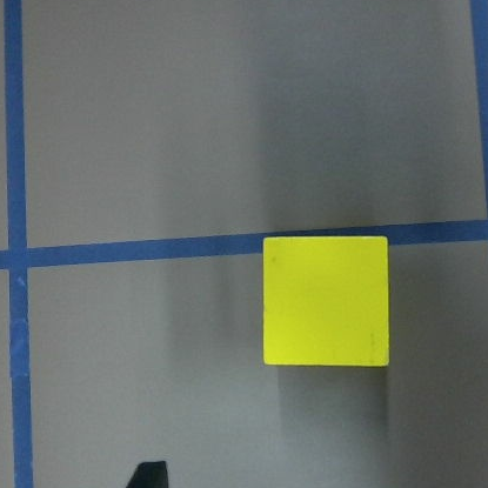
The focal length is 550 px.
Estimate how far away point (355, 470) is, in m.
0.26
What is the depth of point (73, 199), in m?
0.28
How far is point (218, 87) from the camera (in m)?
0.28
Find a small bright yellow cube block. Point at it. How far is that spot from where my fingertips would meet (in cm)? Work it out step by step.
Where the fingertips would meet: at (331, 471), depth: about 16.0 cm
Small bright yellow cube block: at (326, 282), depth: about 21.7 cm
Forward = object depth - fingertip depth = 21.7 - 16.0 = 5.7 cm
Right of the fingertips: about 0.2 cm
Down from the fingertips: about -5.5 cm
Straight-line distance = sqrt(forward^2 + right^2 + down^2) = sqrt(5.7^2 + 0.2^2 + (-5.5)^2) = 7.9 cm
